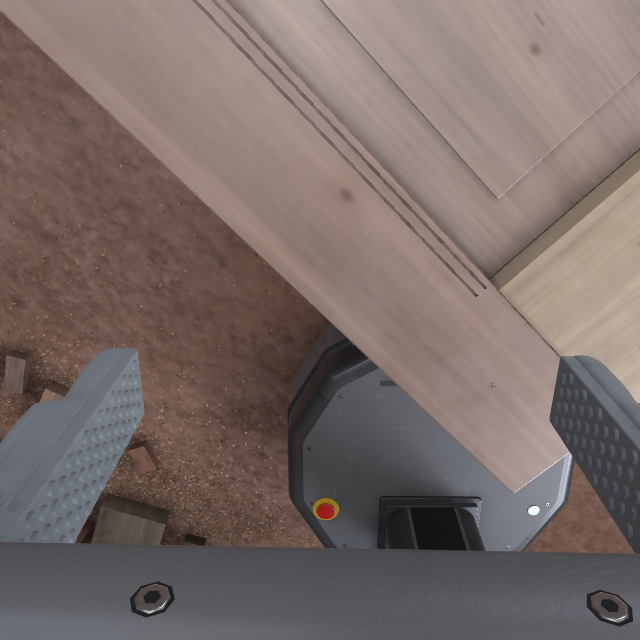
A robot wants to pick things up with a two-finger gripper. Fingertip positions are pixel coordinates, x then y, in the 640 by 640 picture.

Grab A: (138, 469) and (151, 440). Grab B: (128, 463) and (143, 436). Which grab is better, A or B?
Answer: A

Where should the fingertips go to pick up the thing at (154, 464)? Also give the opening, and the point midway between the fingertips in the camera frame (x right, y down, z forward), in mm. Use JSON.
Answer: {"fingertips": [[126, 459], [163, 454]], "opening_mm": 84, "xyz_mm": [-392, 307, 1350]}

